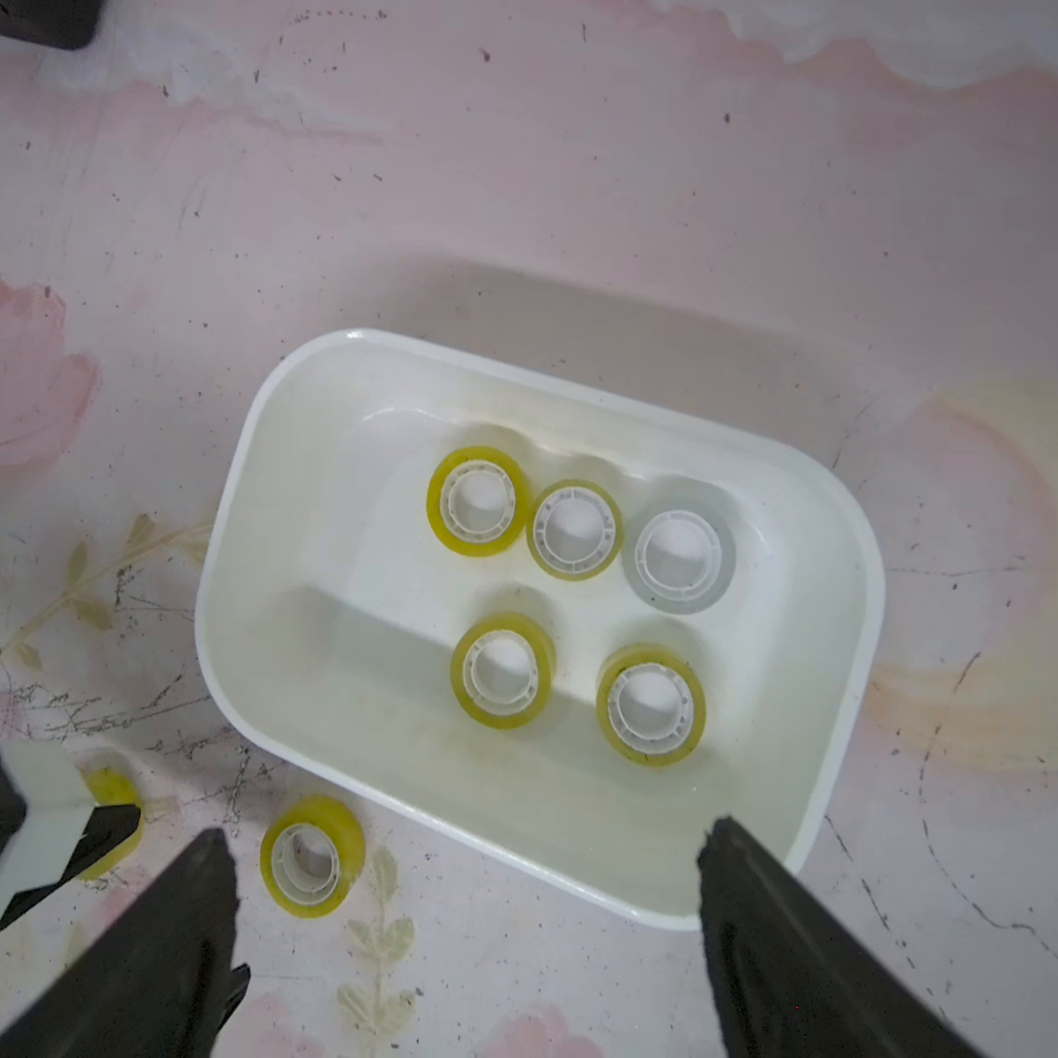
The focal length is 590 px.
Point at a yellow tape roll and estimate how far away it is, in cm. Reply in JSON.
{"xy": [314, 843], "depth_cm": 30.6}
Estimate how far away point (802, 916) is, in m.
0.072
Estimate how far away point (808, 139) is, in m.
0.265
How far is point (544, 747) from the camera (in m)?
0.280
